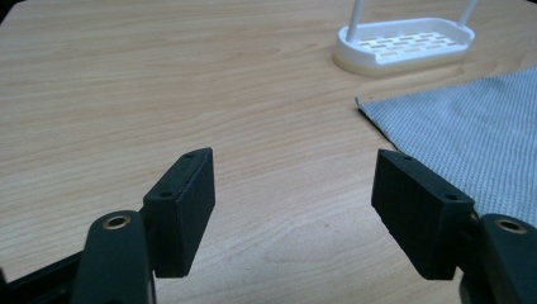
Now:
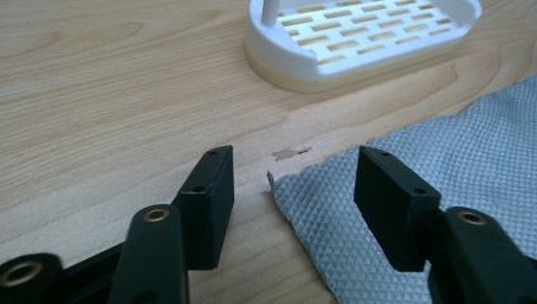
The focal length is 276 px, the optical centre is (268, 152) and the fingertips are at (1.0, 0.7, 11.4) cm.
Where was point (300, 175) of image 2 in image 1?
[370, 103]
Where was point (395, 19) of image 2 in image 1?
[420, 43]
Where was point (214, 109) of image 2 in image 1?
[321, 81]
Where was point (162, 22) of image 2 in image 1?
[288, 48]
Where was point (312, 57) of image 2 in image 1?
[373, 54]
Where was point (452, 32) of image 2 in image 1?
[457, 47]
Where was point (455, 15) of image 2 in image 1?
[458, 40]
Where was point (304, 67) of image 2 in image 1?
[369, 60]
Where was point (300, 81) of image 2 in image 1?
[366, 68]
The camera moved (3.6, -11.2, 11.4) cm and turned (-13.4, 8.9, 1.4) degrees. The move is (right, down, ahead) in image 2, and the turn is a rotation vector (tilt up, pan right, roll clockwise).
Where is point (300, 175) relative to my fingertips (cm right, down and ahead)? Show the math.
Same point in image 1: (370, 103)
Lens distortion: small
Corrected for the turn = (370, 103) rotated by (13.4, -8.9, -1.4) degrees = (327, 34)
Parallax in y = 34 - 175 = -141 px
Pixels from centre = 34 - 152 = -118 px
Depth = (focal length * move down - pixels from centre * move ahead) / parallax = (276 * (-11.2) - (-118) * 11.4) / (-141) = (-3091.2 - (-1345.2)) / (-141) = -1746 / (-141) = 12.4 cm
Right of the camera = (x - centre x) * depth / focal length = (300 - 268) * 12.4 / 276 = 1.4 cm
Down from the camera = (y - centre y) * depth / focal length = (175 - 152) * 12.4 / 276 = 1.0 cm
From the fingertips = (right, down, depth) - fingertips = (1.4, 1.0, 12.4) - (1.0, 0.7, 11.4) = (0.4, 0.3, 1.0) cm
Between the fingers? maybe
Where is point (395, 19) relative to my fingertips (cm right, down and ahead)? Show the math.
Same point in image 1: (420, 43)
Lens distortion: small
Corrected for the turn = (420, 43) rotated by (13.4, -8.9, -1.4) degrees = (380, -32)
Parallax in y = -32 - 19 = -51 px
Pixels from centre = -32 - 152 = -184 px
Depth = (focal length * move down - pixels from centre * move ahead) / parallax = (276 * (-11.2) - (-184) * 11.4) / (-51) = (-3091.2 - (-2097.6)) / (-51) = -993.6 / (-51) = 19.5 cm
Right of the camera = (x - centre x) * depth / focal length = (395 - 268) * 19.5 / 276 = 9.0 cm
Down from the camera = (y - centre y) * depth / focal length = (19 - 152) * 19.5 / 276 = -9.4 cm
From the fingertips = (right, down, depth) - fingertips = (9.0, -9.4, 19.5) - (1.0, 0.7, 11.4) = (8.0, -10.1, 8.1) cm
Between the fingers? no
